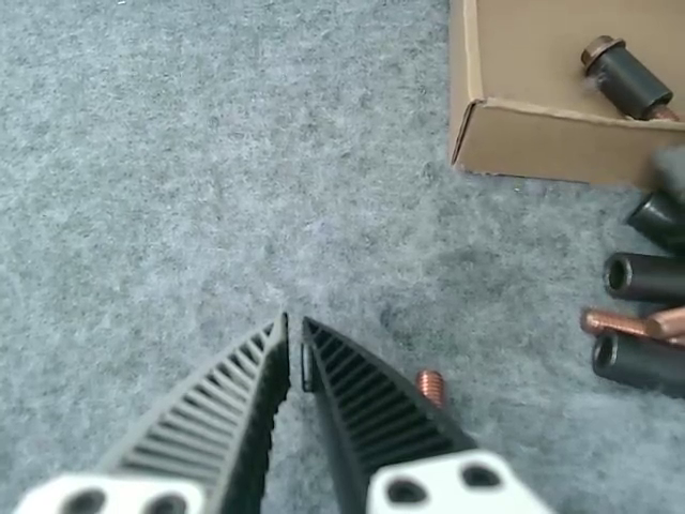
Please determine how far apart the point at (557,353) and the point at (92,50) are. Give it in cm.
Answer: Close to 23.7 cm.
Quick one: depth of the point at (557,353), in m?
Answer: Roughly 0.164 m.
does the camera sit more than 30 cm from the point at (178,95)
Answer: No
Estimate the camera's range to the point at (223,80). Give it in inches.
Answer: It's 8.6 in away.
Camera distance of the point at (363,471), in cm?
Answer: Around 8.1 cm.
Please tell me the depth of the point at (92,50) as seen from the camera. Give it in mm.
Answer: 225 mm or so.
